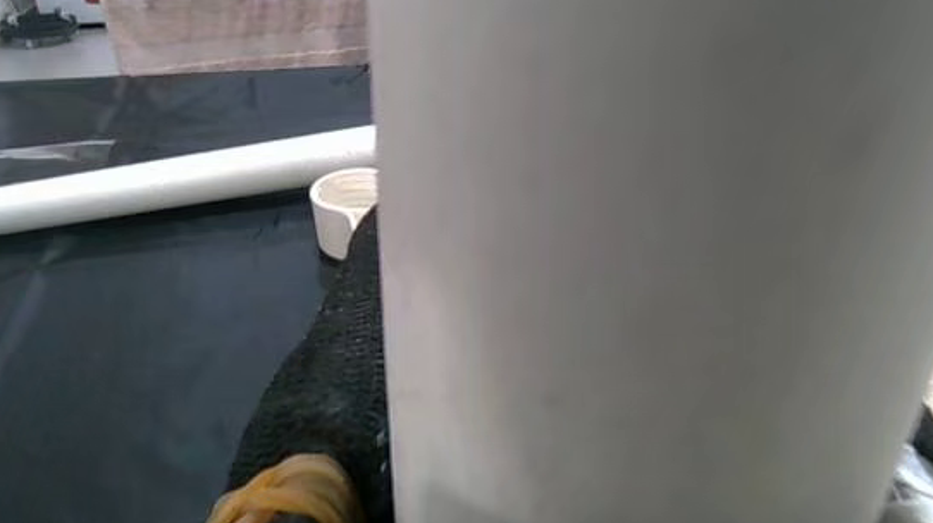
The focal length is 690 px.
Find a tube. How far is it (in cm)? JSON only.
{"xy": [278, 164], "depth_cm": 44.1}
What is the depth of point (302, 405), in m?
0.066
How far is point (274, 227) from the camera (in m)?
0.434
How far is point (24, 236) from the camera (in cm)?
41.1
